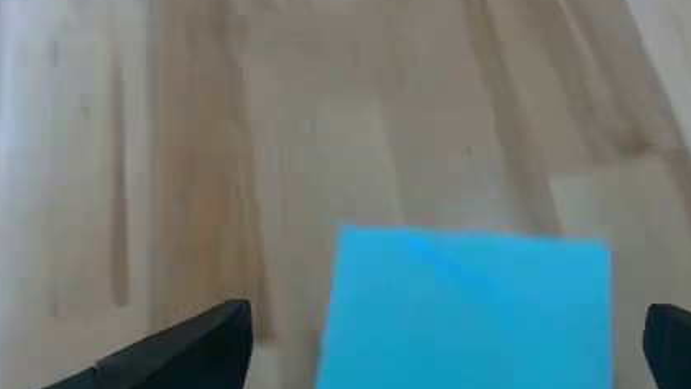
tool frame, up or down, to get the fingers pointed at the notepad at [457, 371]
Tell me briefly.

Move the gripper down.

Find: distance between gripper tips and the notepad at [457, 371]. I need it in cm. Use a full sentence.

Distance from the claw tips to the notepad at [457, 371] is estimated at 3.7 cm.

